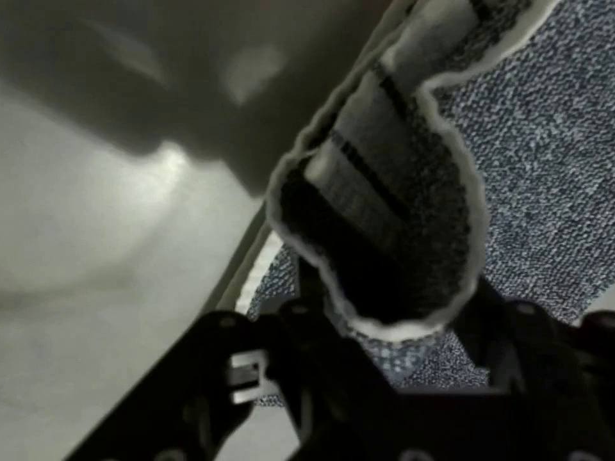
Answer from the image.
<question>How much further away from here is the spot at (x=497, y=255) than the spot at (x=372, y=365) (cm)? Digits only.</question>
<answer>12.7</answer>
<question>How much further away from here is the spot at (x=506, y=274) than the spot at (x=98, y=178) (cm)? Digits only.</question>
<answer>6.7</answer>
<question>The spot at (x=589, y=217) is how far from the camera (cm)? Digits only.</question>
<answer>22.5</answer>
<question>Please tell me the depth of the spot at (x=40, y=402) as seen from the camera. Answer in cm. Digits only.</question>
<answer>21.0</answer>
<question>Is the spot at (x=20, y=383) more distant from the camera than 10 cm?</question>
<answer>yes</answer>
